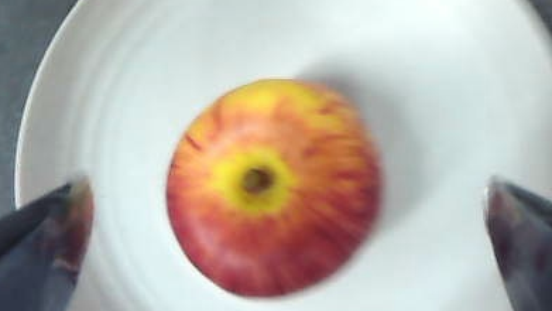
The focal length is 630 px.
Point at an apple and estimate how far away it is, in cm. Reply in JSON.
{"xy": [273, 194], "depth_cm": 18.1}
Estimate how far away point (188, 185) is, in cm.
18.8
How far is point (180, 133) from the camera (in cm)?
25.2
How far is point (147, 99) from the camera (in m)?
0.251
